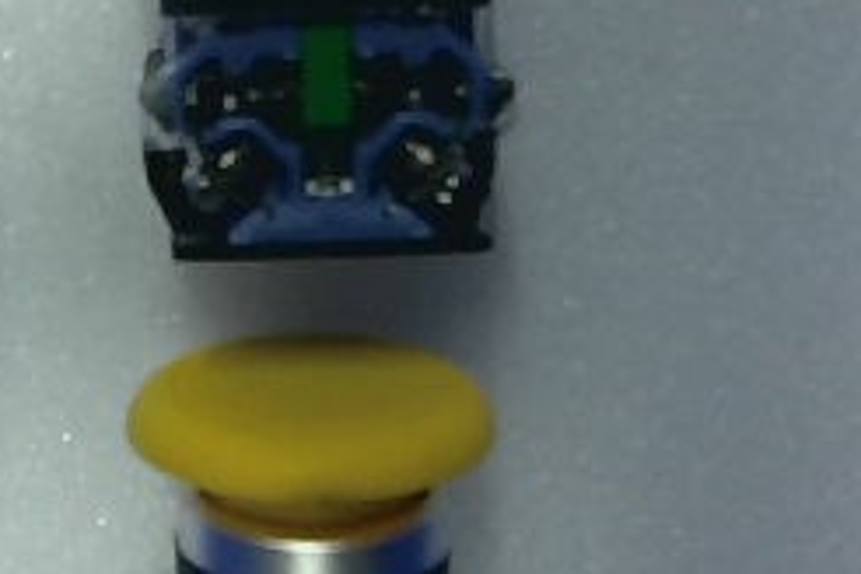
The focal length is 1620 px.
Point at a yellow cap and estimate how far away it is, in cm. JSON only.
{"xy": [320, 428], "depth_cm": 16.3}
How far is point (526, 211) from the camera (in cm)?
19.0
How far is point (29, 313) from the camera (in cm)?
19.2
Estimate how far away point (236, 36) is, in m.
0.16
